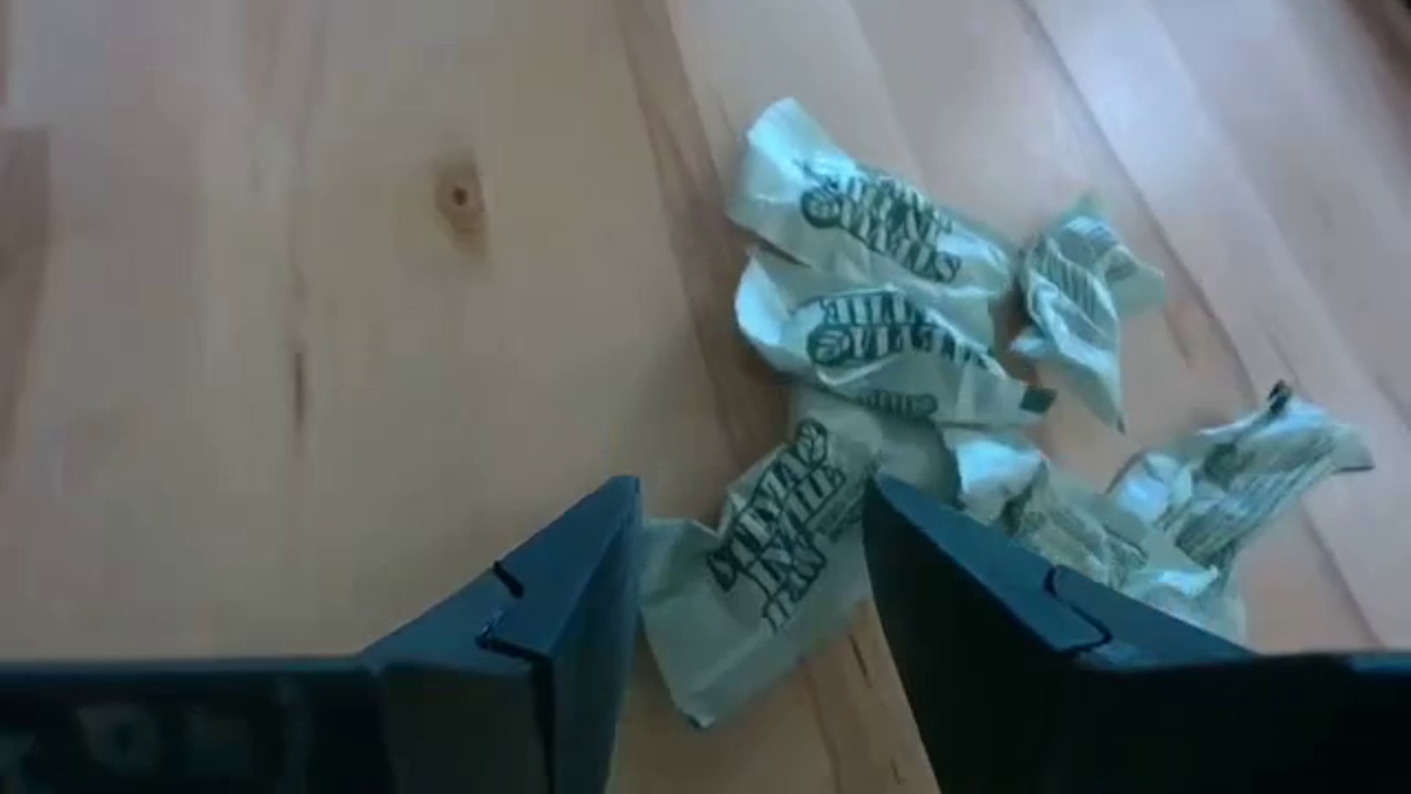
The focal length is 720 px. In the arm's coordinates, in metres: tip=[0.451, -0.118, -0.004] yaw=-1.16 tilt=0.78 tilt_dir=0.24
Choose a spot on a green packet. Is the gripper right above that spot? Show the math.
Green packet: pixel (830, 208)
Where the gripper would land: (769, 516)
Error right in the image ~ 0.011 m
Error up in the image ~ 0.056 m
Image right, in the arm's axes = (cos(yaw), sin(yaw)) = (cos(-1.16), sin(-1.16)) = (0.399, -0.917)
Image up, in the arm's axes = (-sin(yaw), cos(yaw)) = (0.917, 0.399)
Move = error right * image right + error up * image up = 0.011 * (0.399, -0.917) + 0.056 * (0.917, 0.399) = (0.056, 0.012) m
New position = tip + move = (0.451, -0.118) + (0.056, 0.012) = (0.507, -0.106) m
Distance to move = sqrt(0.056**2 + 0.012**2) = 0.057 m
Lined up (within 0.02 m)? 0.057 >= 0.02, so no
